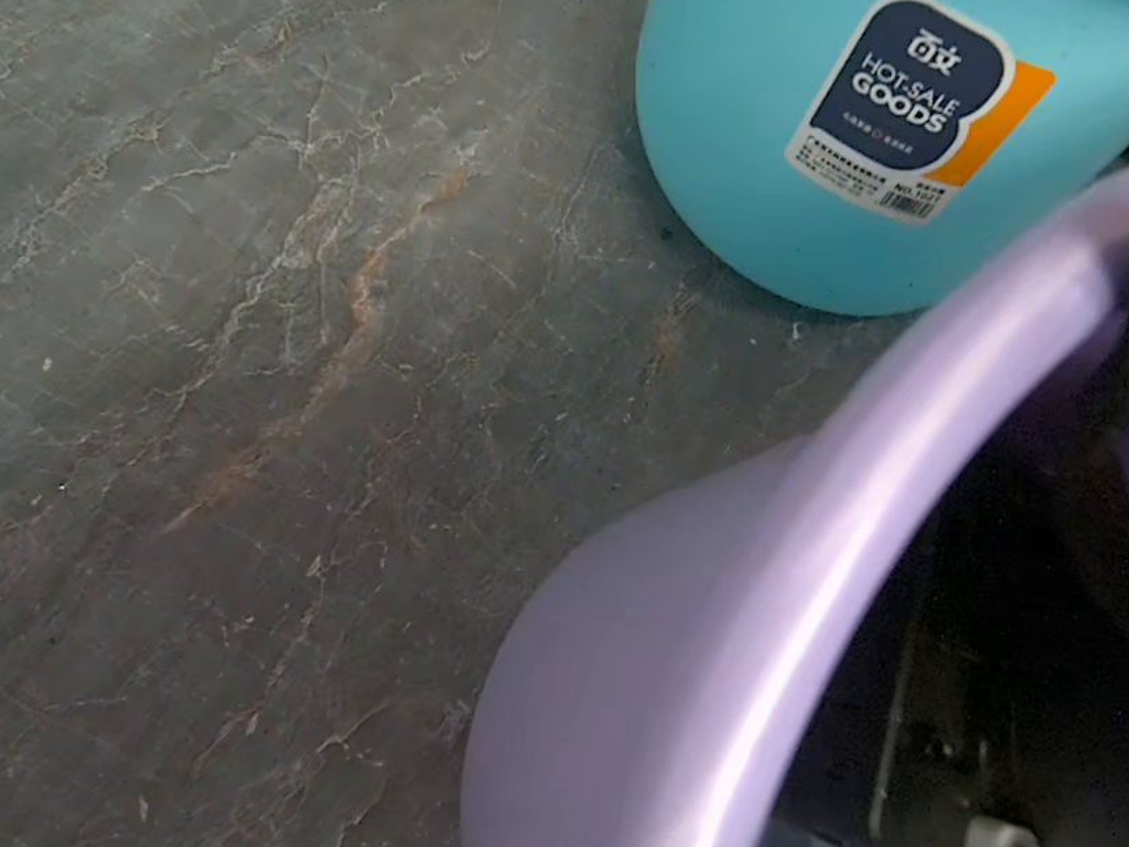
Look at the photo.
I'd like to know the width of the dark blue sticker at column 916, row 83.
Answer:
3.8 centimetres
